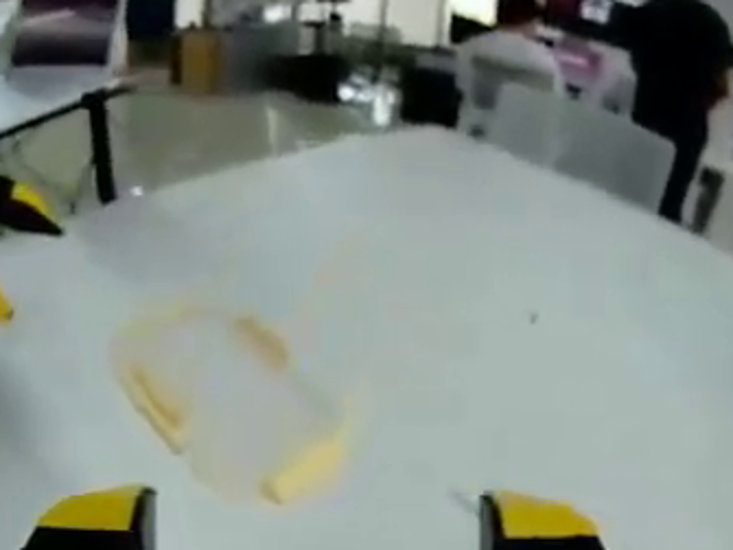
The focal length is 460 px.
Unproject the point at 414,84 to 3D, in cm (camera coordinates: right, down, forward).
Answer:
(50.5, -185.8, 428.5)

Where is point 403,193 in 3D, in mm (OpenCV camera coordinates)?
(56, -119, 676)

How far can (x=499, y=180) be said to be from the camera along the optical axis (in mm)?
800

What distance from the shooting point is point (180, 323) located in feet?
1.21

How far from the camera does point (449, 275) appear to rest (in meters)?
0.49

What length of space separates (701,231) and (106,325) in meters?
2.92

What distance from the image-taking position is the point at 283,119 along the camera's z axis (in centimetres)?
404.1

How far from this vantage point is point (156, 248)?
0.47 meters

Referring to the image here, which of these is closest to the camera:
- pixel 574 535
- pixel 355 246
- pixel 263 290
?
pixel 574 535

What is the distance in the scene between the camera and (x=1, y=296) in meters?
0.18

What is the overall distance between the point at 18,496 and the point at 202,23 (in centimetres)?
597.4

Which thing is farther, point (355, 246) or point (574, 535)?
point (355, 246)

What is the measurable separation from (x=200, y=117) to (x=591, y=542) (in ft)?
14.58

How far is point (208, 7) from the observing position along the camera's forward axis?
4.85 meters

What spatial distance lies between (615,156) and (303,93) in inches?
174.46

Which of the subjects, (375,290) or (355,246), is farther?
(355,246)

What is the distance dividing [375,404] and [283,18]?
5667 millimetres

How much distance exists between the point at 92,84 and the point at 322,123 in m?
3.65

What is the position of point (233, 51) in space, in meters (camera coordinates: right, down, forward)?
(-1.434, -2.538, 4.661)

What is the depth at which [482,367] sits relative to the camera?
0.38 metres

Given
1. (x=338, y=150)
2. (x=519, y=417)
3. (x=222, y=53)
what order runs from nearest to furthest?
(x=519, y=417) → (x=338, y=150) → (x=222, y=53)

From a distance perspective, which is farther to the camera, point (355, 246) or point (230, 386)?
point (355, 246)

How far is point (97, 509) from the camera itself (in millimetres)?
80
